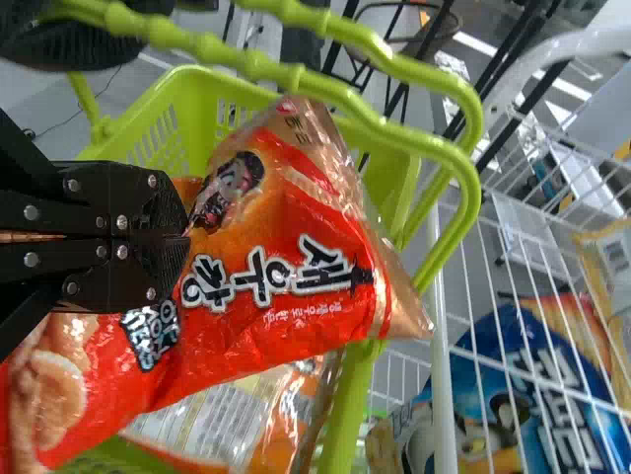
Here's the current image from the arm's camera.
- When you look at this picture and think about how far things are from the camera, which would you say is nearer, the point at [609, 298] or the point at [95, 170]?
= point at [95, 170]
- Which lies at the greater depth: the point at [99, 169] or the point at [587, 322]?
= point at [587, 322]
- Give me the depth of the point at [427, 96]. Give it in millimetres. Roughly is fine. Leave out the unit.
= 3210
